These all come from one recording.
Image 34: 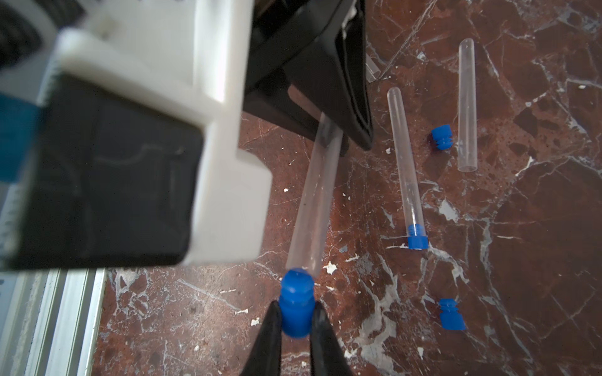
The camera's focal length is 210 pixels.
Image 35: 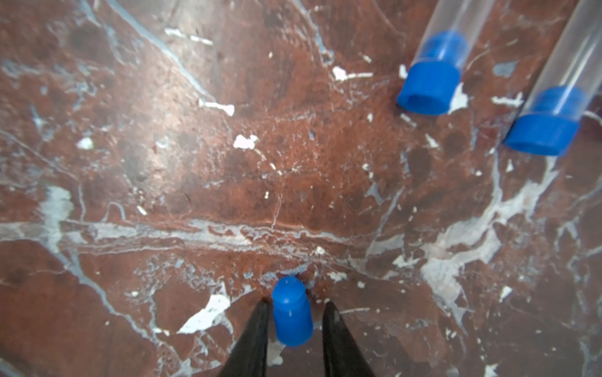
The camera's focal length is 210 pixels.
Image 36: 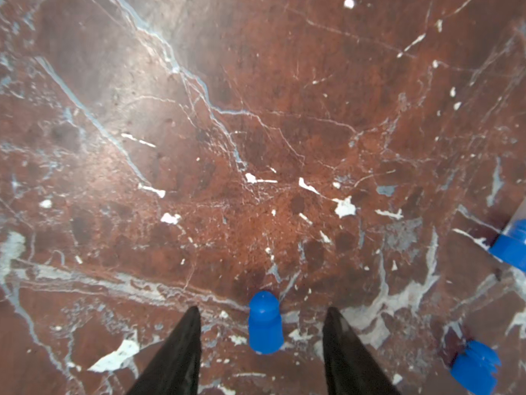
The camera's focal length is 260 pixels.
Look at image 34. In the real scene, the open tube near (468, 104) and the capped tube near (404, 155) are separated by 0.092m, point to point.
